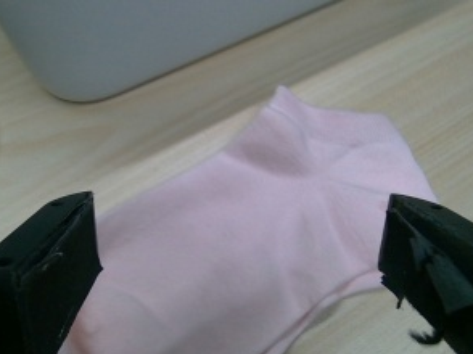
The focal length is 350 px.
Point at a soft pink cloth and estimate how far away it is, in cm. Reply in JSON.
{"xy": [242, 246], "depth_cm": 15.4}
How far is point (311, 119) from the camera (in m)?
0.186
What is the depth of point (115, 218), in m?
0.157
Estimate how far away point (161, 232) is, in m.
0.155
